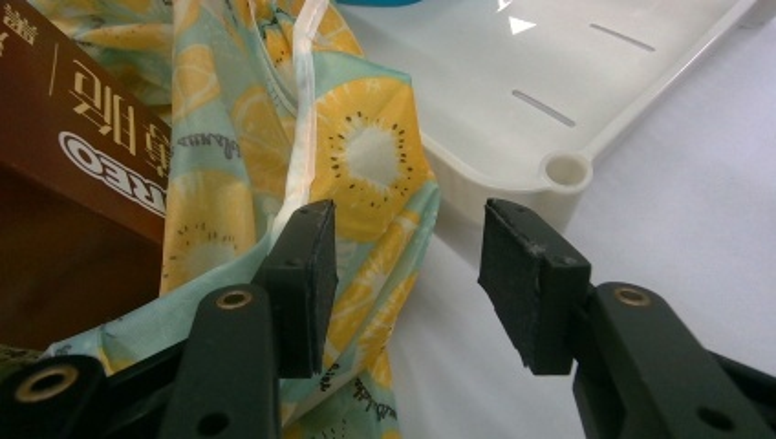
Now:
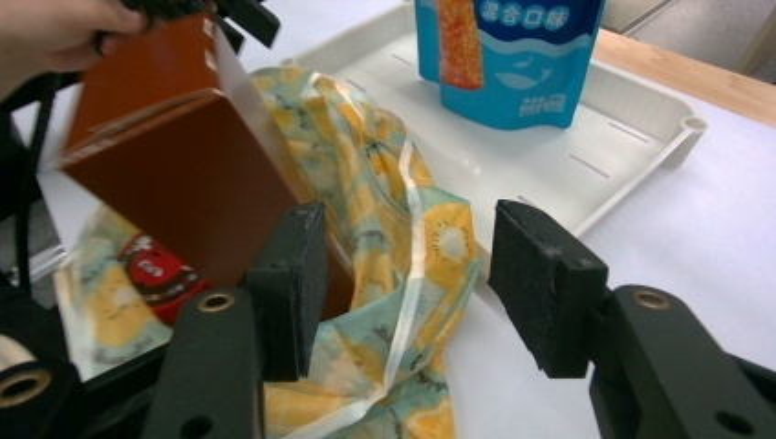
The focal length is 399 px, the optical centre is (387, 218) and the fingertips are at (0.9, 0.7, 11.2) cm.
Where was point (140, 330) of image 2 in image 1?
out of view
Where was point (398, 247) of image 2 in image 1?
[266, 158]
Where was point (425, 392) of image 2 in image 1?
[360, 417]
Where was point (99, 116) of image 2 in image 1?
out of view
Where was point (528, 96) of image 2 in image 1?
out of view
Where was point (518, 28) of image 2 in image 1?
out of view
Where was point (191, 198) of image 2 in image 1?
out of view
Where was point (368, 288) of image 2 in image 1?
[201, 250]
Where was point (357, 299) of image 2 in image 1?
[170, 274]
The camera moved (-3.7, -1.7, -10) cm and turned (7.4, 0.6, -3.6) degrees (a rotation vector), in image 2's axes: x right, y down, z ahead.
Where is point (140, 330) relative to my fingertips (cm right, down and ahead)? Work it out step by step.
Same point in image 1: out of view, so can't triangulate
Depth ~ 22.0 cm
Right of the camera ~ -13.8 cm
Down from the camera ~ 6.2 cm
Offset = (right, down, depth) - fingertips = (-13.8, 6.2, 22.0) - (0.9, 0.7, 11.2) = (-14.7, 5.5, 10.8) cm
Between the fingers? no
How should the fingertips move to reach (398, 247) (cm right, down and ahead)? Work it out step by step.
Same point in image 1: (266, 158)
Lens distortion: small
Corrected for the turn = (266, 158) rotated by (-7.4, -0.6, 3.6) degrees = (265, 202)
Disparity in x = 265 - 398 = -133 px
Pixels from centre = 265 - 387 = -122 px
Depth = (focal length * move right - pixels from centre * move ahead) / disparity = (399 * (-3.7) - (-122) * (-10)) / (-133) = (-1476.3 - 1220) / (-133) = -2696.3 / (-133) = 20.3 cm
Right of the camera = (x - centre x) * depth / focal length = (398 - 387) * 20.3 / 399 = 0.6 cm
Down from the camera = (y - centre y) * depth / focal length = (247 - 218) * 20.3 / 399 = 1.5 cm
Offset = (right, down, depth) - fingertips = (0.6, 1.5, 20.3) - (0.9, 0.7, 11.2) = (-0.3, 0.8, 9.1) cm
Between the fingers? no
